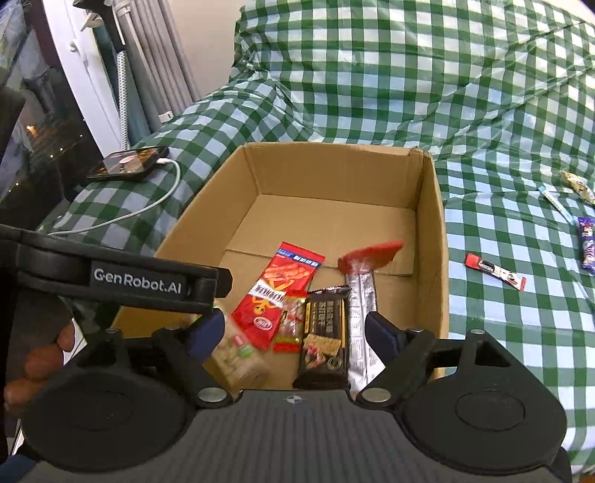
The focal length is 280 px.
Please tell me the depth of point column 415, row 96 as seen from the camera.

Maybe 0.499 m.

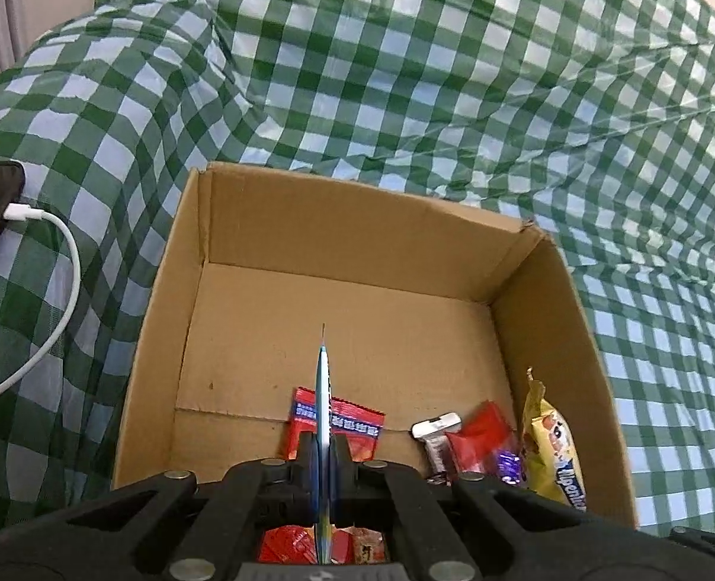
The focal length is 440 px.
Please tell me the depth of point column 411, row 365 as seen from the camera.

Maybe 0.340 m.

